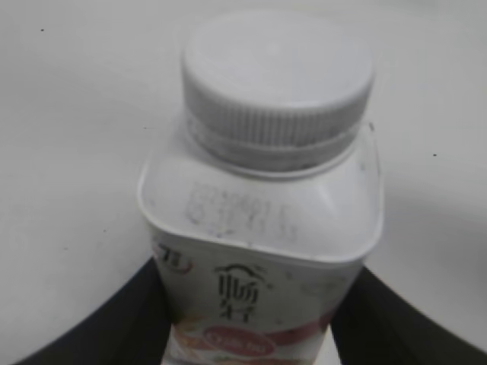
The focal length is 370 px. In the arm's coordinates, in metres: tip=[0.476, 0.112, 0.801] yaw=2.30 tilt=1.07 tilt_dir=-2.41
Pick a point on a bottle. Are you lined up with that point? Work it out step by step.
Bottle: pixel (246, 288)
Where the gripper would land if lowered straight down: (250, 315)
Error right in the picture ≈ -0.001 m
Error up in the picture ≈ -0.022 m, ignoring height (the point only appears above the landing spot because of the viewpoint)
Picture right, in the arm's axes = (cos(yaw), sin(yaw)) = (cos(2.30), sin(2.30)) = (-0.666, 0.746)
Picture up, in the arm's axes = (-sin(yaw), cos(yaw)) = (-0.746, -0.666)
Move = error right * picture right + error up * picture up = -0.001 * (-0.666, 0.746) + (-0.022) * (-0.746, -0.666) = (0.017, 0.014) m
Target = tip + move = (0.476, 0.112) + (0.017, 0.014) = (0.493, 0.126) m
Length of the move = sqrt(0.017^2 + 0.014^2) = 0.022 m
Lined up (within 0.02 m)? 0.022 >= 0.02, so no
